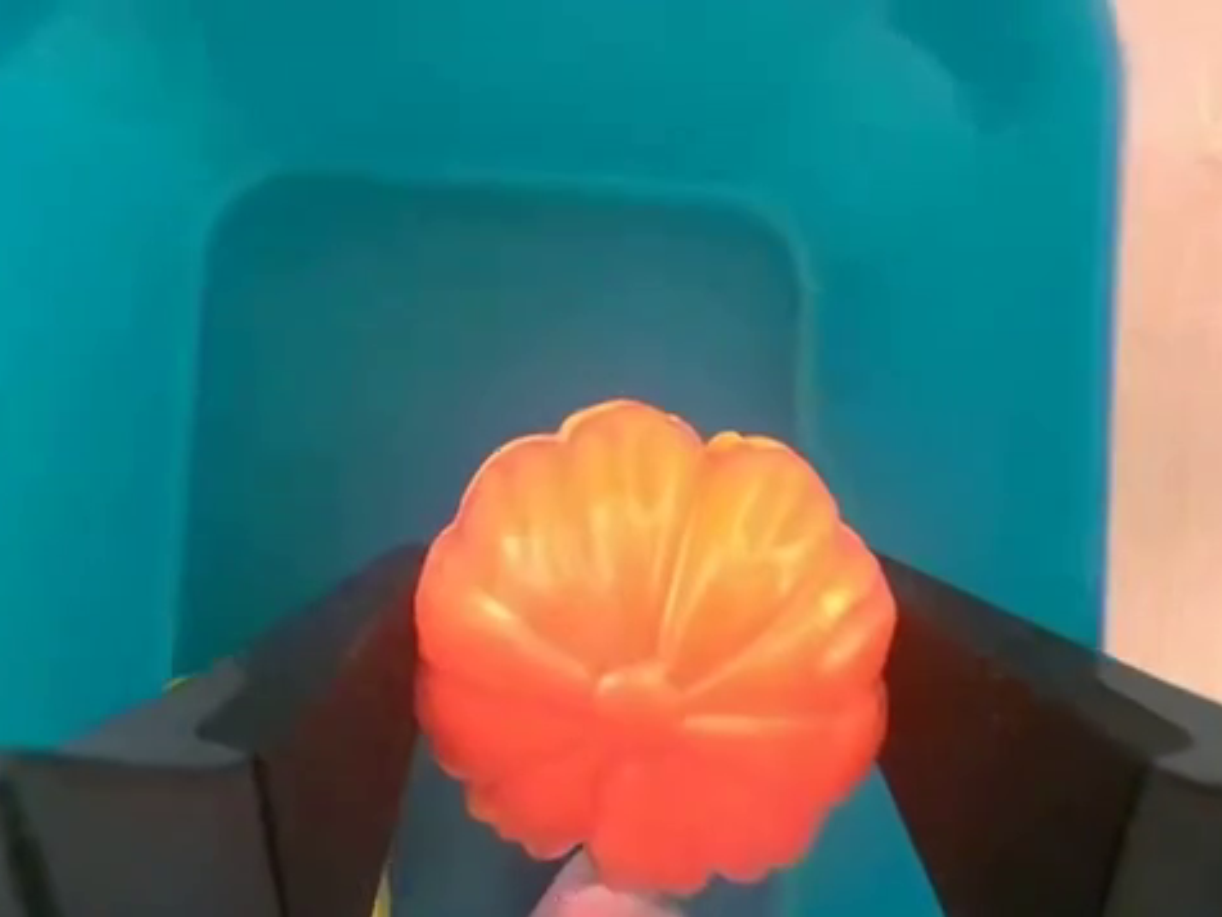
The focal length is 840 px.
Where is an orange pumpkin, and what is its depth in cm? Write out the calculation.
Location: (658, 604)
Opposite edges: (420, 588), (883, 715)
Apparent size = sqrt((883 - 420)**2 + (715 - 588)**2) = 480 px
Actual size ~ 5.0 cm
Distance from the camera = focal length * actual size / apparent size = 840 * 5.0 / 480 = 8.8 cm
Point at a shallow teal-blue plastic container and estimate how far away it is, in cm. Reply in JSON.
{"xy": [270, 242], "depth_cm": 14.7}
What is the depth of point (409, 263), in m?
0.15
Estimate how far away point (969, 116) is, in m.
0.10
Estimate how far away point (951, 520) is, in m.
0.11
